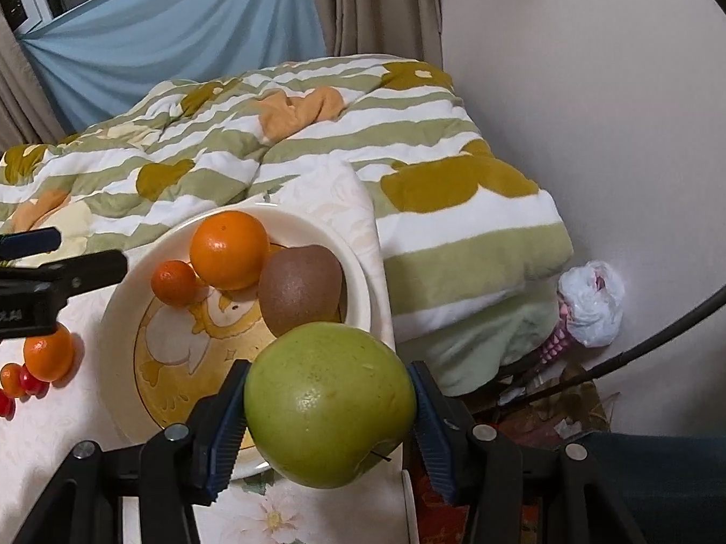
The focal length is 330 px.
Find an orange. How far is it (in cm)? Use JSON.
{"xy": [230, 244], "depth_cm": 21.1}
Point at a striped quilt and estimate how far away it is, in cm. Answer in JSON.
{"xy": [465, 230], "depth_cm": 37.9}
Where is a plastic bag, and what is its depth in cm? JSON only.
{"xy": [590, 290], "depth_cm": 46.0}
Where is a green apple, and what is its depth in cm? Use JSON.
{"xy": [328, 397], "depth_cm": 8.4}
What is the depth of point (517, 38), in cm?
50.9
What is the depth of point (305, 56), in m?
1.176
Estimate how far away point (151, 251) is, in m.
0.243
